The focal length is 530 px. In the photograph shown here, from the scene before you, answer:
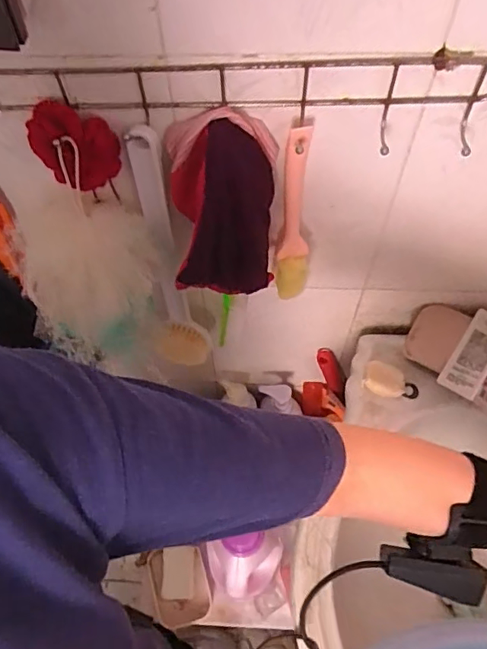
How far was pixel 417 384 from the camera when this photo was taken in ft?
2.141

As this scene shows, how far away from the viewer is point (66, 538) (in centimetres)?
21.8

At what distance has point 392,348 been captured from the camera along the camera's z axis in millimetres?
671

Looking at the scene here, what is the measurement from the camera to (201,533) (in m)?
0.296

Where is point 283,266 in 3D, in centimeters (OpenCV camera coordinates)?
(4.0, -5.7, 54.1)

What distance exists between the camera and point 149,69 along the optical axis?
40.2cm

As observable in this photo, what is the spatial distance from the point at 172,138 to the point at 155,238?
10.9 cm

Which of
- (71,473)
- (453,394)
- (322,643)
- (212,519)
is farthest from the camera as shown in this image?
(453,394)

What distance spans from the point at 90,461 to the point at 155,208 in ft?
1.078

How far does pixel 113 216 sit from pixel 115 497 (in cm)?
31.0

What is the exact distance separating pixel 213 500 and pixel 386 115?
321 mm

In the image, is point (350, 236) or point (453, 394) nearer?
point (350, 236)

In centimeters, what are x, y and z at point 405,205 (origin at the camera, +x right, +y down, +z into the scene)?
(15.0, -10.9, 51.0)

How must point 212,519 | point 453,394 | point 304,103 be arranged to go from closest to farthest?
point 212,519
point 304,103
point 453,394

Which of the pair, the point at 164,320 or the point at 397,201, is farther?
the point at 164,320

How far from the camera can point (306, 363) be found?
0.779m

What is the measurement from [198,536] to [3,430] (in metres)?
0.152

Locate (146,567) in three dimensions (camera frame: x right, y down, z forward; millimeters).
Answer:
(-169, 424, 891)

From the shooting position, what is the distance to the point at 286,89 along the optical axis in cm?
40.9

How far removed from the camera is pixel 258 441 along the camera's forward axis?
0.949ft

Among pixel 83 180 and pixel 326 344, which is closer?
pixel 83 180

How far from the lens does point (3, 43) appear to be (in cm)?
34.2
